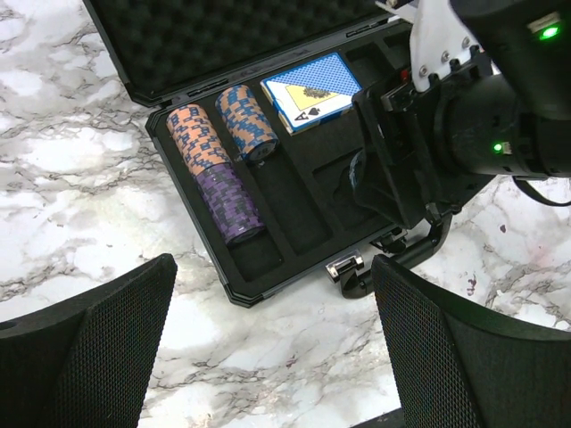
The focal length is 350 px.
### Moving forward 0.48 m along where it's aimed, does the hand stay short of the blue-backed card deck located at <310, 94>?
no

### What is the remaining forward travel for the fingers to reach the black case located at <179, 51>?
Estimated 0.265 m.

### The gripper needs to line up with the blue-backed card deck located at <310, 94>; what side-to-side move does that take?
Probably 0.029 m to the right.

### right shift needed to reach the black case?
no

